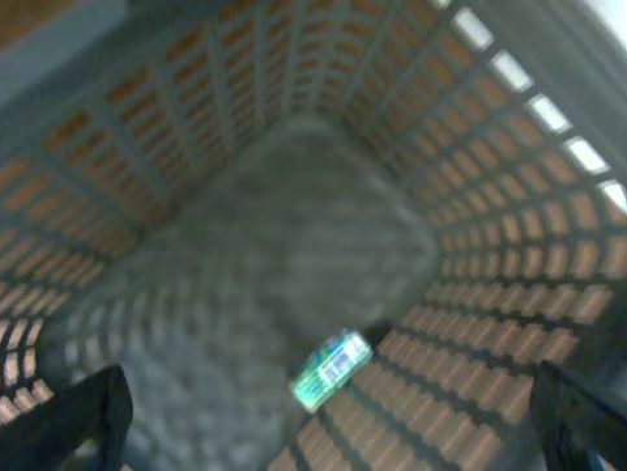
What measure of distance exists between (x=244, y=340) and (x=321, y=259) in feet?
0.365

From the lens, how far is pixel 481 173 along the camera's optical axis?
345 mm

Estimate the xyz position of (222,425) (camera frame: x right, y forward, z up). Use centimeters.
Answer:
(-8.5, 40.3, -17.9)

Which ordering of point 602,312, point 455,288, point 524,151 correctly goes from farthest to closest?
1. point 455,288
2. point 524,151
3. point 602,312

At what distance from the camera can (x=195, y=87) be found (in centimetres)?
26.6

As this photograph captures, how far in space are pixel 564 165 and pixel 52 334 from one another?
44.1 cm

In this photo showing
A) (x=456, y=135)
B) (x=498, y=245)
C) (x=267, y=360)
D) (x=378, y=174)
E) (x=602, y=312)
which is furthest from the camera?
(x=378, y=174)

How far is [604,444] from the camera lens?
0.214ft

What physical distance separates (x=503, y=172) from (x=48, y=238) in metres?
0.328

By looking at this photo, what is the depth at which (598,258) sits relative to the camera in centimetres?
25.4

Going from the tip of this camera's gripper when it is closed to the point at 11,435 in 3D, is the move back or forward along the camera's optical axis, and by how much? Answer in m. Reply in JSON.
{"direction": "back", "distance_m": 0.027}

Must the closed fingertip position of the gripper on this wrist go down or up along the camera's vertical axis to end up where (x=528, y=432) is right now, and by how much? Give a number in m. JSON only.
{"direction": "down", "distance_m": 0.068}

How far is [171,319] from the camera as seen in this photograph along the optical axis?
16.20 inches

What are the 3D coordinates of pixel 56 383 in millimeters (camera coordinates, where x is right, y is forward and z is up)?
(-230, 389, -133)

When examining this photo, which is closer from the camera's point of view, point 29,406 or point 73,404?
point 73,404

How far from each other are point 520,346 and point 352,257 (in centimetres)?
20.9

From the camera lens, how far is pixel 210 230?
42.7 cm

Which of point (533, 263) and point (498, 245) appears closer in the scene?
point (533, 263)

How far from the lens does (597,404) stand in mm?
70

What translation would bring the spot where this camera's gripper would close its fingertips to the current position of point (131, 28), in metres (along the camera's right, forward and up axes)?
(-0.085, 0.096, 0.126)

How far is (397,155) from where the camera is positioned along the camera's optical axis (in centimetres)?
41.5

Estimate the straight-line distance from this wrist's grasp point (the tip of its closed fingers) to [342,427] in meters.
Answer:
0.283

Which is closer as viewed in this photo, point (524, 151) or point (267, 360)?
point (524, 151)

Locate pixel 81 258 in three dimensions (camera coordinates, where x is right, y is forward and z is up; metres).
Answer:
(-0.183, 0.344, -0.018)

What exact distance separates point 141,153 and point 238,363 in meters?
0.224

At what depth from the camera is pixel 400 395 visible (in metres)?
0.323

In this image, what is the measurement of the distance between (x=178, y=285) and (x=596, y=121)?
0.364 meters
